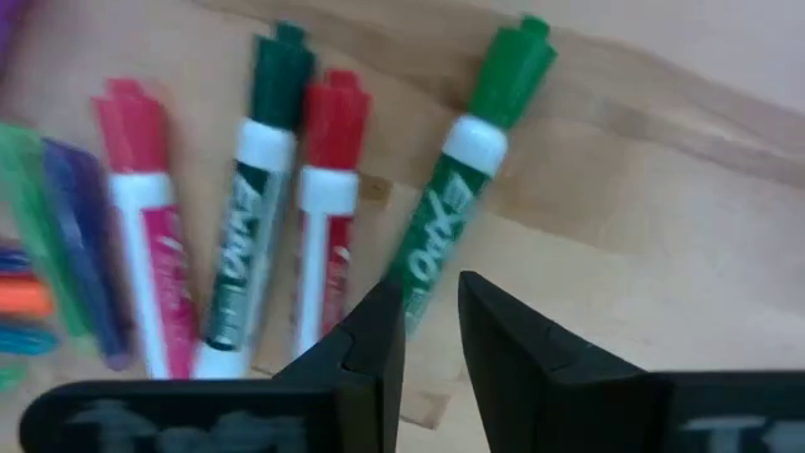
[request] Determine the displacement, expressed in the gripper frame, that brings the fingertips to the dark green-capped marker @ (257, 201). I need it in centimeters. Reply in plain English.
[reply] 5.6 cm to the left, 1.7 cm up and 2.7 cm forward in the gripper frame.
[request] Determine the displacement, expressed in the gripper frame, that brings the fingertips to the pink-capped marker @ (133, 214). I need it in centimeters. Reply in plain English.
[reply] 9.8 cm to the left, 1.2 cm up and 2.9 cm forward in the gripper frame.
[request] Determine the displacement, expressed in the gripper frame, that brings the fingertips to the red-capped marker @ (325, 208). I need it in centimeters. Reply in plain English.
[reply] 3.4 cm to the left, 1.6 cm up and 2.4 cm forward in the gripper frame.
